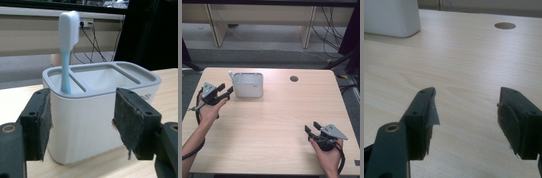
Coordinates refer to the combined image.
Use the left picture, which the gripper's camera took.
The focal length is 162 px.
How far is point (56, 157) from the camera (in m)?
0.21
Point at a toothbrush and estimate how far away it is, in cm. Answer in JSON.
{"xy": [67, 44], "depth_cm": 13.3}
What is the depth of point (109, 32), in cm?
172.2
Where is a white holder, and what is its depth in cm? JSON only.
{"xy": [98, 111], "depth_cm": 17.8}
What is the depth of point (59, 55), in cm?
189.3
